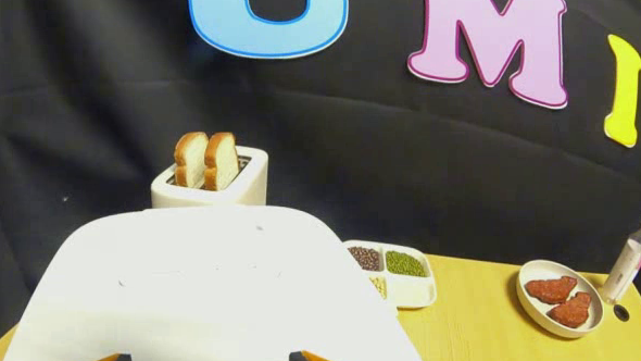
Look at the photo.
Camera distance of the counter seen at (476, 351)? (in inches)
~15.4 in
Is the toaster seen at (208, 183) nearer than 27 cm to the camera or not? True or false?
False
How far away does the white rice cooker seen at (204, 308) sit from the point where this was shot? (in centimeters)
~18.5 cm
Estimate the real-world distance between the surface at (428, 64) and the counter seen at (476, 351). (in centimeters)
~50.6 cm
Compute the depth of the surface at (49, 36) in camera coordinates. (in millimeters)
~500 mm
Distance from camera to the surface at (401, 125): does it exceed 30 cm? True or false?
True
